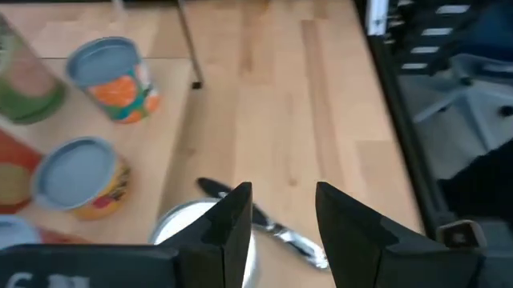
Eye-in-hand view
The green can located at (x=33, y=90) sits 28.8 cm from the gripper's fingertips.
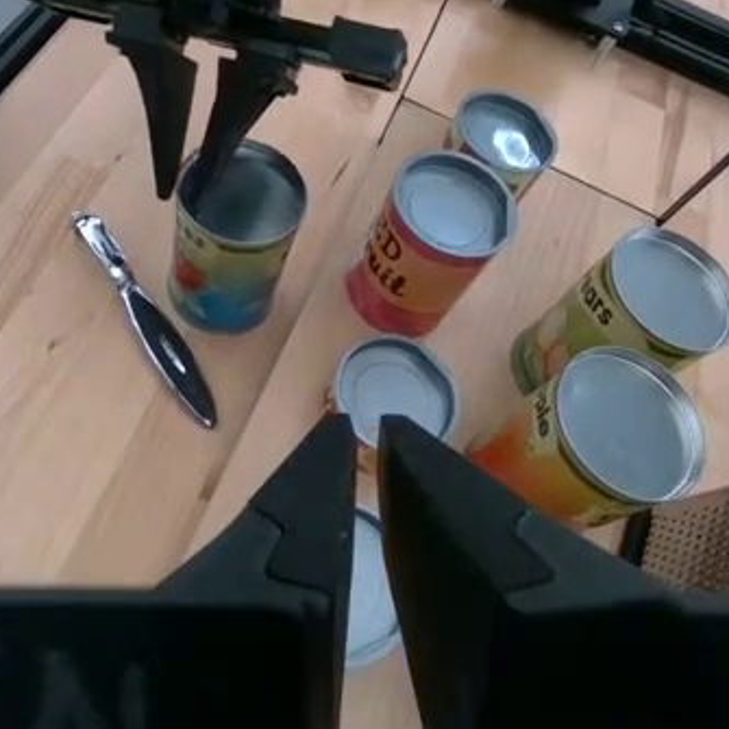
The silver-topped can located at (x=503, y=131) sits 36.0 cm from the gripper's fingertips.
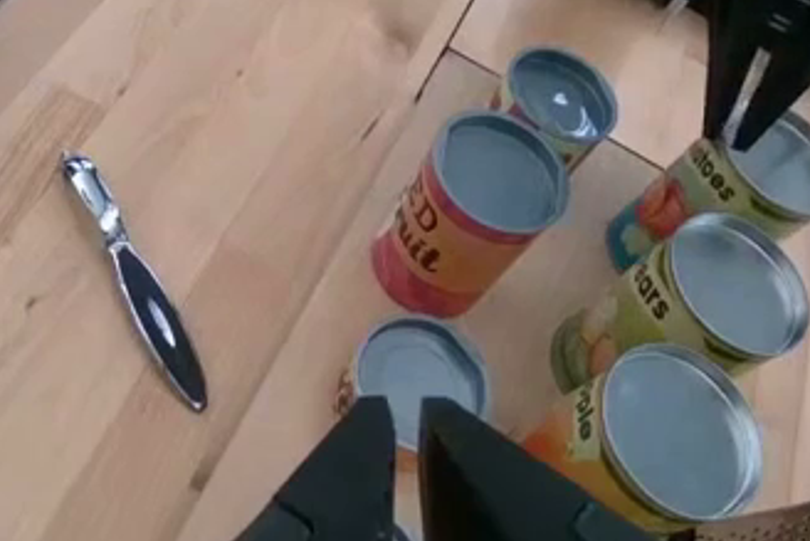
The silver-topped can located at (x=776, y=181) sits 33.4 cm from the gripper's fingertips.
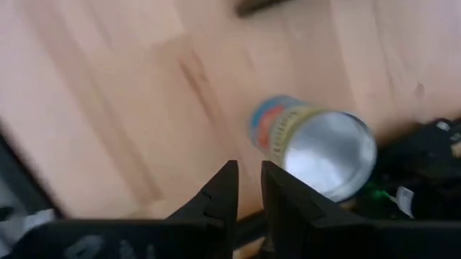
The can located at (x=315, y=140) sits 7.1 cm from the gripper's fingertips.
